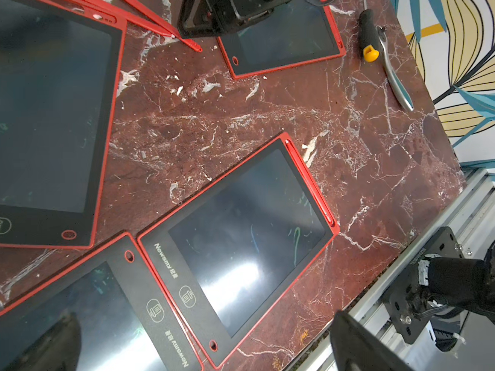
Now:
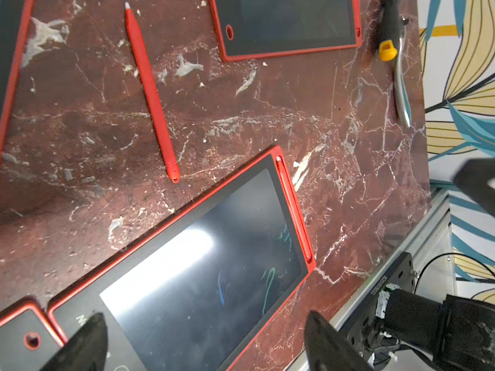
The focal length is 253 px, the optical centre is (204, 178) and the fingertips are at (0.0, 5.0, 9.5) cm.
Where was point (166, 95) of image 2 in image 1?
[198, 104]
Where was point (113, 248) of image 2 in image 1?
[173, 202]
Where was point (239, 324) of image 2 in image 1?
[274, 271]
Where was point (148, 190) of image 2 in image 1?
[192, 164]
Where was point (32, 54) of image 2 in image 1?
[121, 89]
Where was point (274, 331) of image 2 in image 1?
[310, 285]
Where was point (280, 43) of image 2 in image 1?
[275, 61]
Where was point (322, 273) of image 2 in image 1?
[349, 238]
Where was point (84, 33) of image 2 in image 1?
[147, 74]
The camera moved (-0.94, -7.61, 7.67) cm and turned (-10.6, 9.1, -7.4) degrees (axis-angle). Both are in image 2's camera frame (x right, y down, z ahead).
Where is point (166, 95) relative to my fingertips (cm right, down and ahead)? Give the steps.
Same point in image 1: (198, 104)
Lens distortion: small
Without the rotation = (198, 104) rotated by (10.6, -9.1, 7.4) degrees = (169, 45)
Disparity in y = 45 − 95 = -50 px
Pixels from centre = 45 − 178 = -133 px
Depth = (focal length × move down − pixels from centre × move ahead) ÷ disparity = (253 × (-7.61) − (-133) × 7.67) ÷ (-50) = (-1925.33 − (-1020.11)) ÷ (-50) = -905.22 ÷ (-50) = 18.1 cm
Right of the camera ≈ -2.8 cm
Down from the camera ≈ -5.6 cm
Offset = (right, down, depth) − fingertips = (-2.8, -5.6, 18.1) − (0.0, 5.0, 9.5) = (-2.8, -10.6, 8.6) cm
Would the fingertips close on that exact spot? no
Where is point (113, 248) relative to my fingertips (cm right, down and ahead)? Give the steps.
Same point in image 1: (173, 202)
Lens distortion: small
Without the rotation = (173, 202) rotated by (10.6, -9.1, 7.4) degrees = (131, 148)
Disparity in y = 148 − 248 = -100 px
Pixels from centre = 148 − 178 = -30 px
Depth = (focal length × move down − pixels from centre × move ahead) ÷ disparity = (253 × (-7.61) − (-30) × 7.67) ÷ (-100) = (-1925.33 − (-230.1)) ÷ (-100) = -1695.23 ÷ (-100) = 17.0 cm
Right of the camera ≈ -6.2 cm
Down from the camera ≈ 4.4 cm
Offset = (right, down, depth) − fingertips = (-6.2, 4.4, 17.0) − (0.0, 5.0, 9.5) = (-6.2, -0.6, 7.5) cm
Would the fingertips close on that exact spot? no
